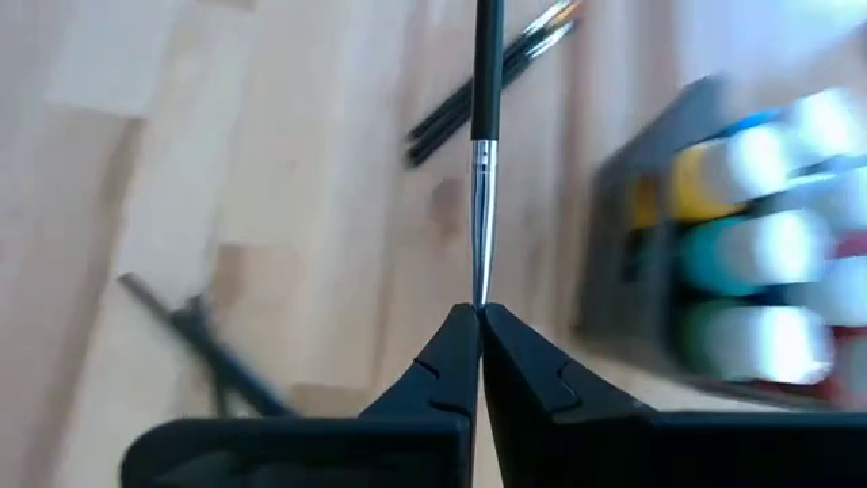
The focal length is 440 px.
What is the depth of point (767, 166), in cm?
15.9
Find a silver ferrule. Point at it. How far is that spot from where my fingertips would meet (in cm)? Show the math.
Where the fingertips would meet: at (485, 318), depth ≈ 10.9 cm
Silver ferrule: at (482, 210), depth ≈ 10.2 cm
Ahead = object depth − fingertip depth = 10.2 − 10.9 = -0.7 cm
Right of the fingertips ≈ -0.1 cm
Down from the fingertips ≈ -2.6 cm
Straight-line distance = √(ahead² + right² + down²) = √((-0.7)² + (-0.1)² + (-2.6)²) = 2.7 cm
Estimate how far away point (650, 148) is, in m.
0.202
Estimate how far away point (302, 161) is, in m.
0.226
